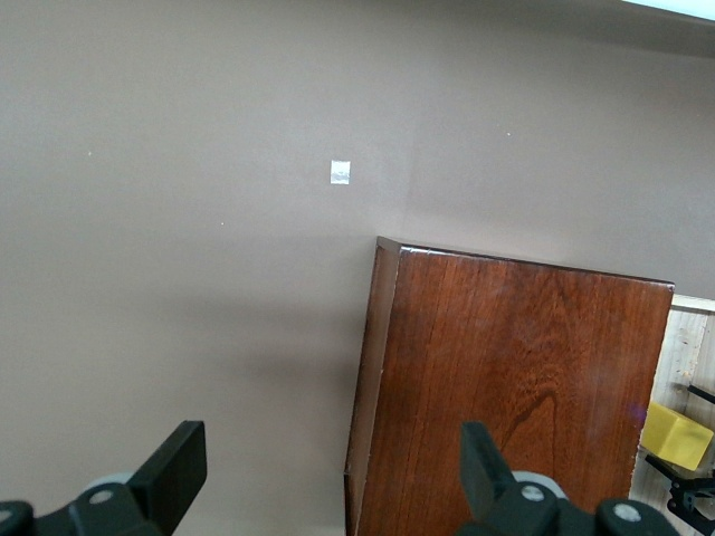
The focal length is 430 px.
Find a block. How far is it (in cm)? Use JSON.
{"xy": [674, 436], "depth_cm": 45.7}
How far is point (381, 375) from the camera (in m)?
0.380
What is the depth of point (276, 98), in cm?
54.6
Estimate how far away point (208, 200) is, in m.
0.554
